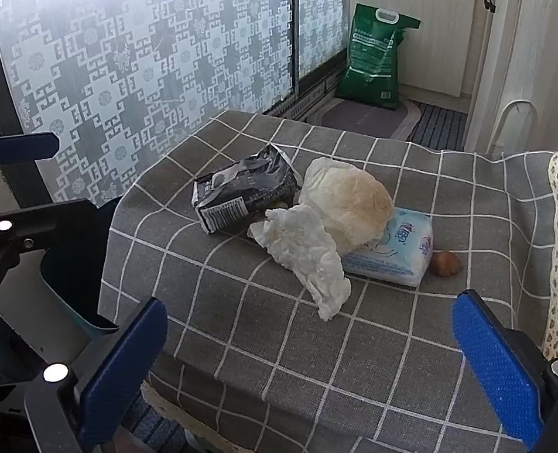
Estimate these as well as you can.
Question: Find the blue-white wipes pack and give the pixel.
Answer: column 391, row 251

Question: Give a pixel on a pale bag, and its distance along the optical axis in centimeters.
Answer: column 346, row 201, 22.0 centimeters

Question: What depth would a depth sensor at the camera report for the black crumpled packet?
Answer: 24.0 centimeters.

